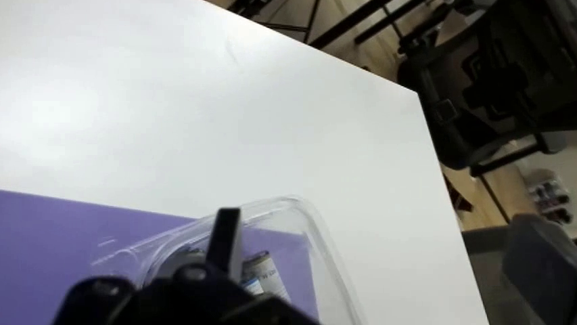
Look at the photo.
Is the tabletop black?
No, the tabletop is white.

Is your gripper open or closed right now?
I can't tell for sure, because the dark parts at the bottom of the view are blurry and only partly visible.

How far is pixel (157, 254) from where the picture was taken? Give it in cm. Format: JSON
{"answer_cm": 34.4}

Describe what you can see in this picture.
A white table with a purple sheet on it and a clear plastic container holding a few items, with dark blurry gripper parts in front and a black chair on a wooden floor beyond the table.

